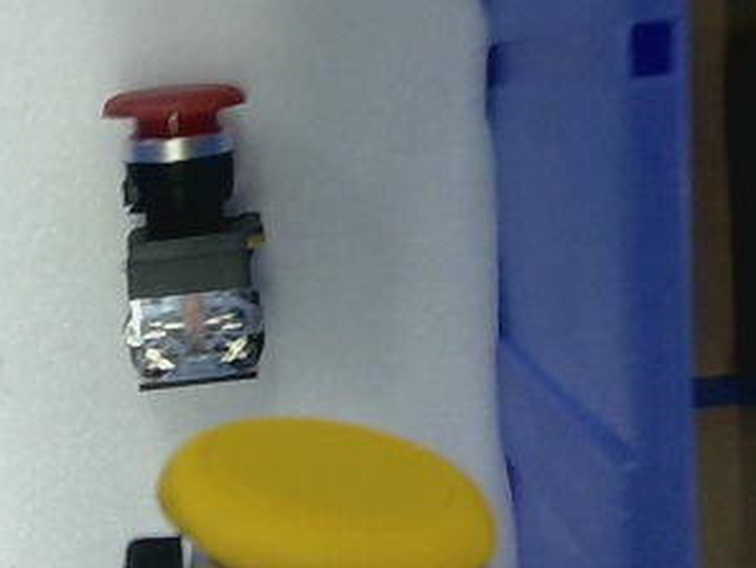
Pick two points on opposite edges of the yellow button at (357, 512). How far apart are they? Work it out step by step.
Actual size ~ 4.2 cm
Edges: (162, 480), (491, 535)
Apparent size = sqrt((491 - 162)**2 + (535 - 480)**2) = 334 px
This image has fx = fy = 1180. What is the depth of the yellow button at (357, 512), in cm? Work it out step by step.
Depth = focal length * actual size / apparent size = 1180 * 4.2 / 334 = 14.8 cm
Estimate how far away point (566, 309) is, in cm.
27.6
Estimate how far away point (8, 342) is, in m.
0.334
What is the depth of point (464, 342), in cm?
33.5
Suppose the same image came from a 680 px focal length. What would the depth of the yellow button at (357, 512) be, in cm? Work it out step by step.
Depth = focal length * actual size / apparent size = 680 * 4.2 / 334 = 8.6 cm
